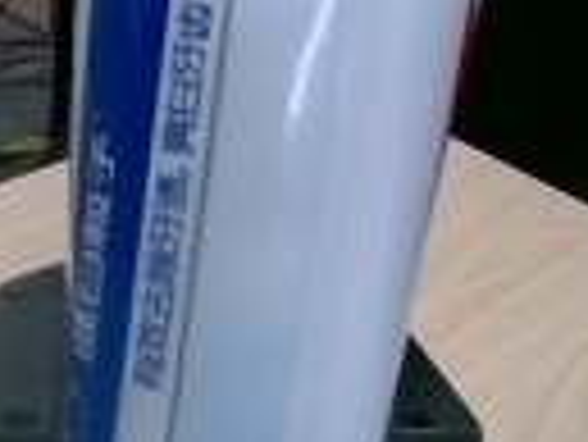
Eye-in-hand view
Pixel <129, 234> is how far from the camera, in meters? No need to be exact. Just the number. 0.07
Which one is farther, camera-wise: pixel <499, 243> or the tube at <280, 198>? pixel <499, 243>
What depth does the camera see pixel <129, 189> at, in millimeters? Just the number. 68
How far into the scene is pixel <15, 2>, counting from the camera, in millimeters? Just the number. 2200
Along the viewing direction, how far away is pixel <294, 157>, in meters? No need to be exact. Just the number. 0.07
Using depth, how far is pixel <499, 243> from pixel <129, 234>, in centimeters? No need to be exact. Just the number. 42
